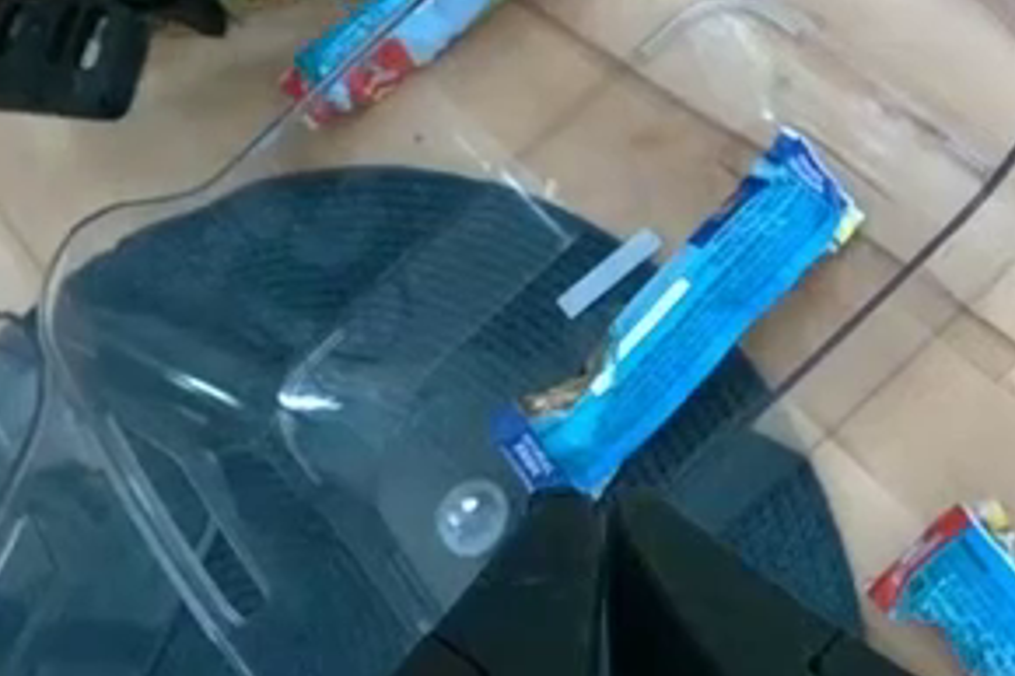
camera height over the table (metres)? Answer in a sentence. The camera is at 0.332 m.
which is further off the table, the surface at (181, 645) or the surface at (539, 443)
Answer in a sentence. It's the surface at (539, 443).
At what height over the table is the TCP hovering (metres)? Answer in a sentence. The tips are 0.226 m up.
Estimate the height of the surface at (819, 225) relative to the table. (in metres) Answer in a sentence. Its height is 0.021 m.
